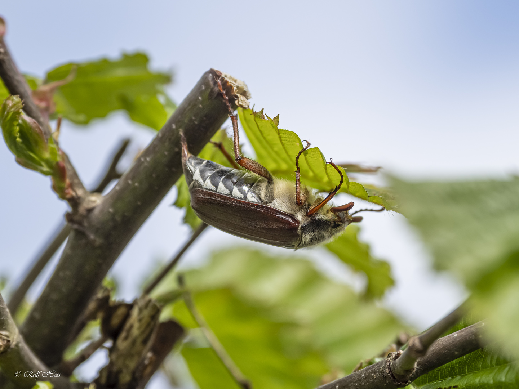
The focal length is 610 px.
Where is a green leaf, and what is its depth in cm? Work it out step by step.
Location: (310, 164)
Opposite edges: (240, 119), (394, 209)
Apparent size = √((394 − 240)² + (209 − 119)²) = 178 px
Real size ≈ 2.8 cm
Distance from the camera = focal length × real size / apparent size = 610 × 2.8 / 178 = 9.6 cm
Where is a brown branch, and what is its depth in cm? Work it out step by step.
Location: (121, 219)
Opposite edges: (31, 347), (220, 74)
Apparent size = √((220 − 31)² + (347 − 74)²) = 332 px
Real size ≈ 5.0 cm
Distance from the camera = focal length × real size / apparent size = 610 × 5.0 / 332 = 9.2 cm
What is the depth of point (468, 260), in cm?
5.6
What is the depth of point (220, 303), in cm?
13.7
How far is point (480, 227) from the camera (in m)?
0.057
